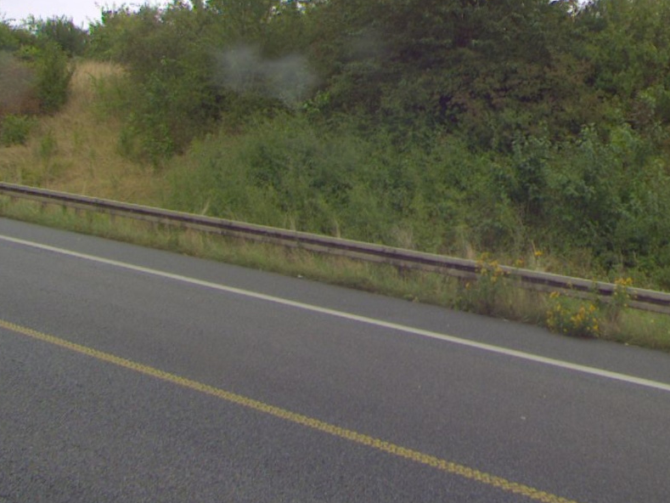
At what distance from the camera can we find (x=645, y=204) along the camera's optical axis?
16.9 metres

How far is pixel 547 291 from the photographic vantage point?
1306 centimetres

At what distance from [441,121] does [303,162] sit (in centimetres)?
494

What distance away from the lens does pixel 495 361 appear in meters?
8.92

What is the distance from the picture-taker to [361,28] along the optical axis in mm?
25709

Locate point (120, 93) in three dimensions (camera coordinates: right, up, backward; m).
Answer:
(-7.98, 5.74, -32.21)

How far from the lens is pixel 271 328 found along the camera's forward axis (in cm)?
928

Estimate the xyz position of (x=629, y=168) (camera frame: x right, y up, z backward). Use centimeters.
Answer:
(698, 188, -1917)

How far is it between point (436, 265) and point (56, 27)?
33788 mm

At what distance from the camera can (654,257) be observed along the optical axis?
605 inches

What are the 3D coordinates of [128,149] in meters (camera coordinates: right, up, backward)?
(-6.60, 3.18, -27.86)

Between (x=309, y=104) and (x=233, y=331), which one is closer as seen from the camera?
(x=233, y=331)

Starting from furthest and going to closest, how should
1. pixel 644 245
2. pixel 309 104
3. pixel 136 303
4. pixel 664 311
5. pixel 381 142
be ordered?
pixel 309 104 > pixel 381 142 > pixel 644 245 > pixel 664 311 > pixel 136 303

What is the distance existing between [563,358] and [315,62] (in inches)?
791

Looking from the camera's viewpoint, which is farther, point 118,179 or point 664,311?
point 118,179

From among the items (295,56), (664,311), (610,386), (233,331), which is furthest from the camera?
(295,56)

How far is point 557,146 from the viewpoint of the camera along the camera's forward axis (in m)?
20.0

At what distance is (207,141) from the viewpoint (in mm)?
26679

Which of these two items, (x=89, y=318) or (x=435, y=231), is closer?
(x=89, y=318)

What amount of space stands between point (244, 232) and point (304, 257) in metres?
1.53

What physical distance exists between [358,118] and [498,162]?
14.4ft

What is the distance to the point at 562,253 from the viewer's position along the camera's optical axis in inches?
661

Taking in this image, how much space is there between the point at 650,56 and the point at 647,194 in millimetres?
6247
